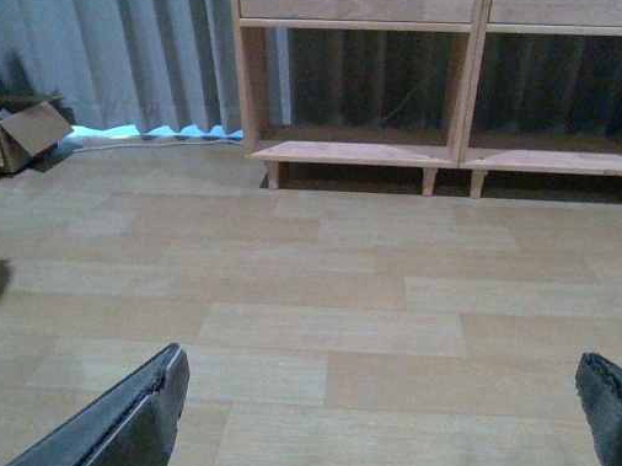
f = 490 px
Distance, the point at (180, 129) to the point at (525, 446) in meters? 1.58
Estimate how far from the lens the point at (180, 129) is. [meters] 1.85
Distance of the point at (456, 135) from the lens in meters? 1.36
Please give distance of the point at (352, 461) from the point at (180, 39). [meters] 1.49
Find the distance between the point at (393, 325) and the point at (68, 183). [meters] 1.12
